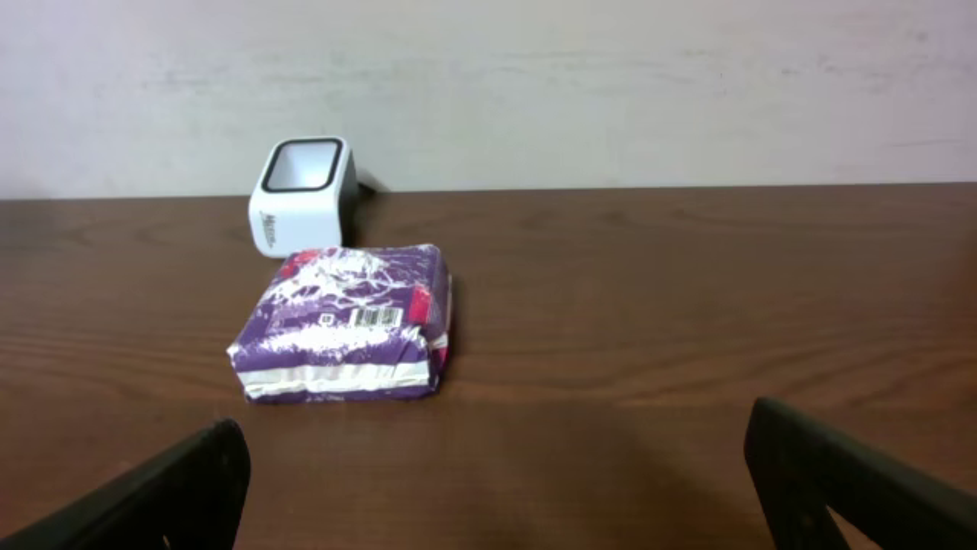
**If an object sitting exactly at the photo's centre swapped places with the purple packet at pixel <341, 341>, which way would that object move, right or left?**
left

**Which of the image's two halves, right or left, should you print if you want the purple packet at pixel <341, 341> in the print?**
left

